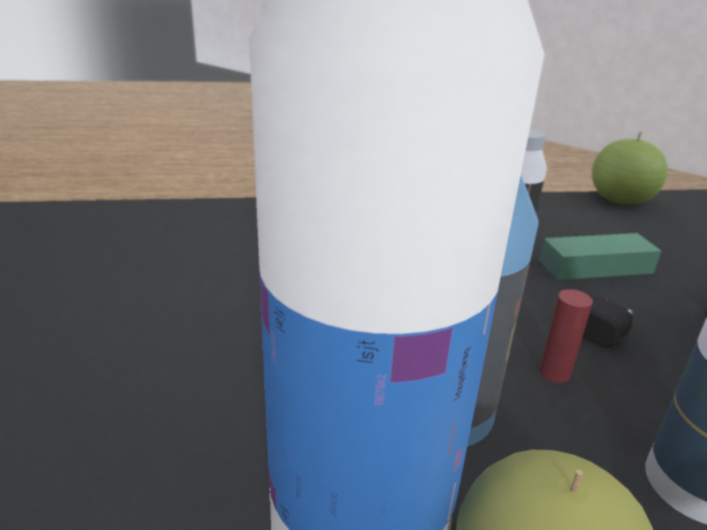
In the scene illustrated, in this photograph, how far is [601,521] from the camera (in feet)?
0.703

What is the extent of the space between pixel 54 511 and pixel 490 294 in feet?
0.822

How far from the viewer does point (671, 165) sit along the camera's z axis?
10.256 ft

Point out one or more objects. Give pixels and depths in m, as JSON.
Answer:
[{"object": "cylinder", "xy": [565, 335], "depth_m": 0.375}]

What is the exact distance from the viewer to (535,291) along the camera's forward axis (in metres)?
0.496

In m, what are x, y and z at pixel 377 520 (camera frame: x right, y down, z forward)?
(0.009, 0.098, 0.219)

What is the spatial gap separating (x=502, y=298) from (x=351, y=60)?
7.17 inches

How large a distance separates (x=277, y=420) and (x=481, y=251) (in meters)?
0.104

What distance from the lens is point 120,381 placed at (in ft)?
1.235

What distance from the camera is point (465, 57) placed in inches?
5.46

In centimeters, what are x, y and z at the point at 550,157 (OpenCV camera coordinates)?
(110.3, -60.3, 321.0)

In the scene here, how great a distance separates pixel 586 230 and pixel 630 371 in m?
0.235

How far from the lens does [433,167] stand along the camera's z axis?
14.9 cm

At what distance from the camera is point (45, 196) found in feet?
8.087

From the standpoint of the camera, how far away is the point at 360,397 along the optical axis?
7.41 inches

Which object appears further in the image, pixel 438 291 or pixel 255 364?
pixel 255 364

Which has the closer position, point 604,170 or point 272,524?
point 272,524

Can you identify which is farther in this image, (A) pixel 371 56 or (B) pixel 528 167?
(B) pixel 528 167
